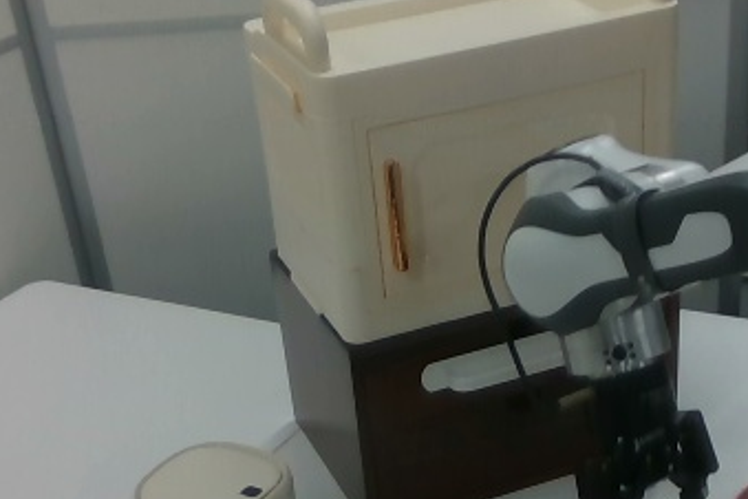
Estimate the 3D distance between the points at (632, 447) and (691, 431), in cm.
7.8
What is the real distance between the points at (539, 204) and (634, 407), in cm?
21.1
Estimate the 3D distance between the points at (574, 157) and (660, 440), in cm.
24.7
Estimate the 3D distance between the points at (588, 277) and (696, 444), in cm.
29.5
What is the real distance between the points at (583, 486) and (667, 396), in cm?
10.0
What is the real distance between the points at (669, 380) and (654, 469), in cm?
7.3
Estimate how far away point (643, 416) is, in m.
1.081
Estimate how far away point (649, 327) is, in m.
1.070
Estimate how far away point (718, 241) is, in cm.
82.6
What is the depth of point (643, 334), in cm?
106.7
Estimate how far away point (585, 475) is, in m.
1.086
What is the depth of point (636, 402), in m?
1.080
